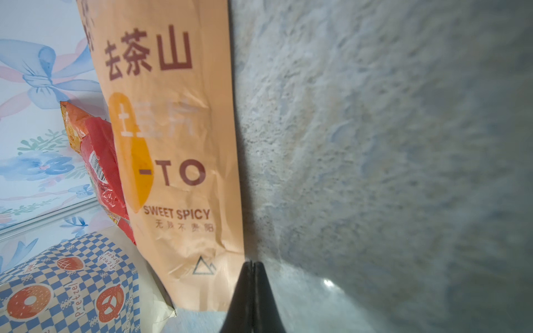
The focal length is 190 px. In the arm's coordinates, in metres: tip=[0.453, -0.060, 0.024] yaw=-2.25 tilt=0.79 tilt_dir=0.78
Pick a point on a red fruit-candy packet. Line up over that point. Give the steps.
Red fruit-candy packet: pixel (98, 154)
Going straight down, the gripper lands at: (269, 260)
Gap right in the image ≈ -0.255 m
Gap up in the image ≈ 0.005 m
Image right, in the arm's axes = (cos(yaw), sin(yaw)) = (cos(-2.25), sin(-2.25)) = (-0.628, -0.778)
Image up, in the arm's axes = (-sin(yaw), cos(yaw)) = (0.778, -0.628)
Move = gap right · image right + gap up · image up = -0.255 · (-0.628, -0.778) + 0.005 · (0.778, -0.628) = (0.164, 0.195) m
Target = tip + move = (0.453, -0.060) + (0.164, 0.195) = (0.617, 0.135) m
Length of the move = √(0.164² + 0.195²) = 0.255 m
Lined up to begin with (within 0.02 m)? 0.255 ≥ 0.02, so no
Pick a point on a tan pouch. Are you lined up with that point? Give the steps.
Tan pouch: pixel (160, 44)
Going straight down, the gripper lands at: (269, 260)
Gap right in the image ≈ -0.036 m
Gap up in the image ≈ 0.096 m
Image right, in the arm's axes = (cos(yaw), sin(yaw)) = (cos(-2.25), sin(-2.25)) = (-0.628, -0.778)
Image up, in the arm's axes = (-sin(yaw), cos(yaw)) = (0.778, -0.628)
Move = gap right · image right + gap up · image up = -0.036 · (-0.628, -0.778) + 0.096 · (0.778, -0.628) = (0.097, -0.032) m
Target = tip + move = (0.453, -0.060) + (0.097, -0.032) = (0.550, -0.092) m
Length of the move = √(0.097² + (-0.032)²) = 0.102 m
Lined up (within 0.02 m)? 0.102 ≥ 0.02, so no
